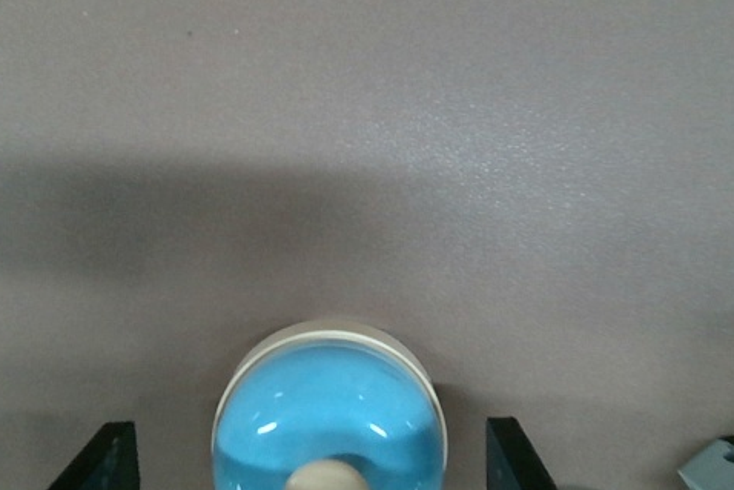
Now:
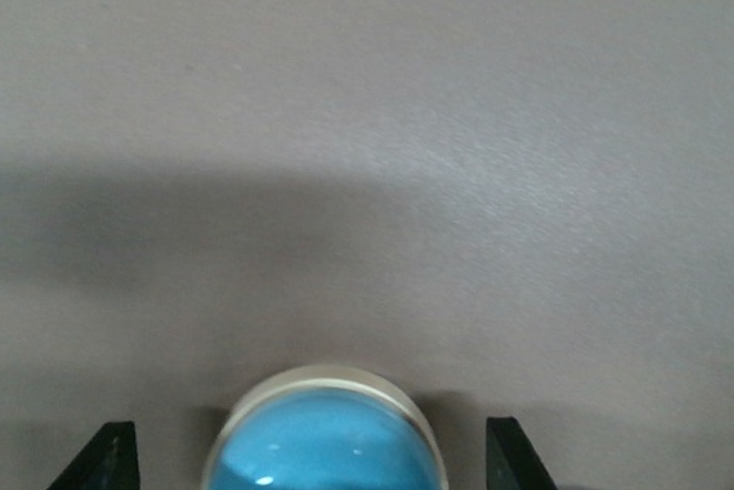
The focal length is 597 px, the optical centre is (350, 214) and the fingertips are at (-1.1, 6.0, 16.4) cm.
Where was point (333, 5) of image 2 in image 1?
out of view
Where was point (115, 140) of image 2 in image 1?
[118, 108]
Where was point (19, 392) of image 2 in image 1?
[25, 382]
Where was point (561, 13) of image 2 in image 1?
[558, 0]
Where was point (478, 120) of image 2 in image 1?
[477, 111]
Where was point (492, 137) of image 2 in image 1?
[491, 128]
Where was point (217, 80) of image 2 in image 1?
[216, 44]
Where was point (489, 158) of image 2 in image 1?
[488, 149]
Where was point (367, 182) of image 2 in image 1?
[366, 172]
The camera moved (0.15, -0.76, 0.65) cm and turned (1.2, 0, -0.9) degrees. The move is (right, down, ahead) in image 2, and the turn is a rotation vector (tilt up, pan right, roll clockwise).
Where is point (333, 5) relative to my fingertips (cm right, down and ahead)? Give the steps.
Same point in image 1: out of view, so can't triangulate
Estimated depth ≈ 16.0 cm
Right of the camera = (x - centre x) * depth / focal length = (333 - 350) * 16.0 / 597 = -0.5 cm
Down from the camera = (y - centre y) * depth / focal length = (5 - 214) * 16.0 / 597 = -5.6 cm
From the fingertips = (right, down, depth) - fingertips = (-0.5, -5.6, 16.0) - (-1.1, 6.0, 16.4) = (0.6, -11.6, -0.4) cm
Is that point where the fingertips would close? no
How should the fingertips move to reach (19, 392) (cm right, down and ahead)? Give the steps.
Same point in image 1: (25, 382)
Lens distortion: small
With the camera's turn undone = (25, 382) rotated by (-1.2, 0, 0.9) degrees = (20, 390)
Disparity in y = 390 - 392 = -2 px, too small to triangulate
Estimated depth ≈ 16.0 cm
Right of the camera = (x - centre x) * depth / focal length = (19 - 350) * 16.0 / 597 = -8.9 cm
Down from the camera = (y - centre y) * depth / focal length = (392 - 214) * 16.0 / 597 = 4.8 cm
From the fingertips = (right, down, depth) - fingertips = (-8.9, 4.8, 16.0) - (-1.1, 6.0, 16.4) = (-7.8, -1.2, -0.4) cm
Is that point where the fingertips would close? no
